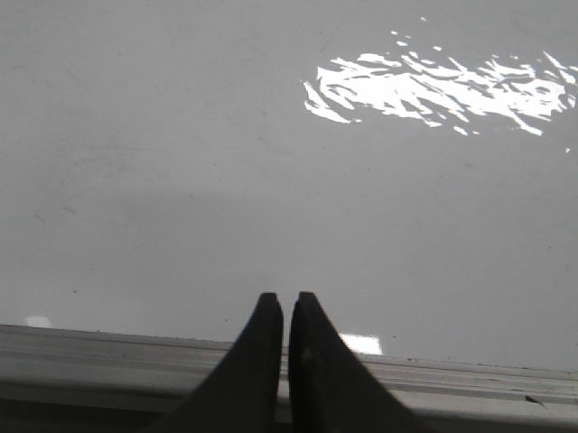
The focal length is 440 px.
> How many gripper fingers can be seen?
Two
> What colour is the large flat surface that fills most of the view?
Pale grey
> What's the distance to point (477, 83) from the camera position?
19.9 cm
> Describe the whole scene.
A smooth, shiny pale surface that looks like a whiteboard fills most of the view, with a bright patch of reflected light near the top right. A metallic-looking edge or ledge runs across the bottom. The dark, blurry tips of the gripper poke up from the bottom middle.
